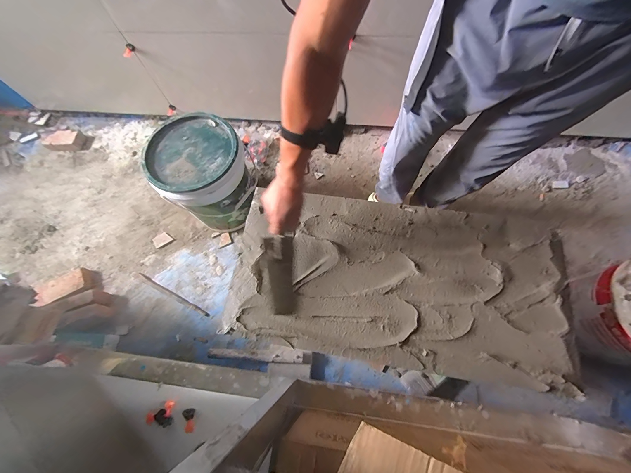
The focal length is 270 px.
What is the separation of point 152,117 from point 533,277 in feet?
5.38

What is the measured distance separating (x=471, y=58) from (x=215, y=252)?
1.02 metres

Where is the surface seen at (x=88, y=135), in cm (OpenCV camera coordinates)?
(-107.1, -47.4, 127.6)

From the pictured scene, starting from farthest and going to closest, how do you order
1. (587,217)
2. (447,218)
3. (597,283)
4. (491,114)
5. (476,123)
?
(587,217) > (597,283) > (447,218) > (476,123) > (491,114)

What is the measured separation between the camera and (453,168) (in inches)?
30.84

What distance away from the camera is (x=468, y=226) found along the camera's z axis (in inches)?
27.40

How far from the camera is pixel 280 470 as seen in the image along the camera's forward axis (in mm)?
436

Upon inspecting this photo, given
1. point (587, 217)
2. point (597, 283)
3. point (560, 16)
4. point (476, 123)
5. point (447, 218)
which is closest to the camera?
point (560, 16)

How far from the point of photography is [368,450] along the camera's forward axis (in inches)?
10.92

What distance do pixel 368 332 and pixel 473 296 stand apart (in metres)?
0.26

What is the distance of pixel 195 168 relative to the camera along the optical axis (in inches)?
33.54

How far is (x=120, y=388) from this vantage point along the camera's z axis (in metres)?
0.74

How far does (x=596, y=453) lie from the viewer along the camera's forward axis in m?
0.67

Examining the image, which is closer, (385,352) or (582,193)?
(385,352)

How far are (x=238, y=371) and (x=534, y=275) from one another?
0.81 m

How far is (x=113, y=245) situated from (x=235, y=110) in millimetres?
861

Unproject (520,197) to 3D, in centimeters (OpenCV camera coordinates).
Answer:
(89.3, -16.8, 117.7)

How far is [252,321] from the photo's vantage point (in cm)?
64.5

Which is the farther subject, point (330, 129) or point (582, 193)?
point (582, 193)

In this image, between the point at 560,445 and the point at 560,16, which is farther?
the point at 560,445

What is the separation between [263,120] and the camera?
1361 millimetres

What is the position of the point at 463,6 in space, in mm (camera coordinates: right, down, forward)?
(220, -343, 404)

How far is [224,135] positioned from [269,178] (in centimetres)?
39.7
